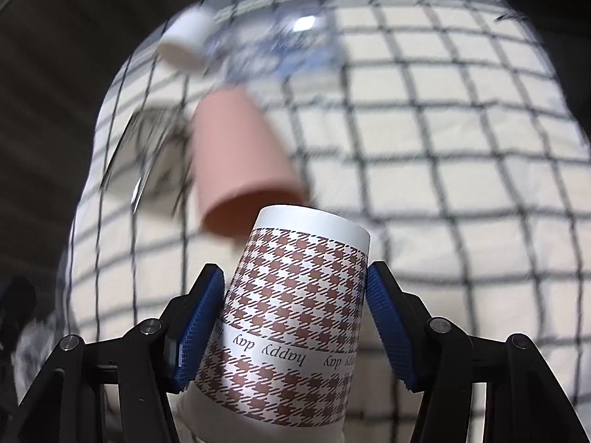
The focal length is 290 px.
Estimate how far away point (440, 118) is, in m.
0.224
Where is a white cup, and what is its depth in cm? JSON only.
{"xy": [182, 43], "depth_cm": 26.2}
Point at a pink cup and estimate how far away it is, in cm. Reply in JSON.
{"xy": [243, 168], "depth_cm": 17.1}
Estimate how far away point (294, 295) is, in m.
0.094
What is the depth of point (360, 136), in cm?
23.8
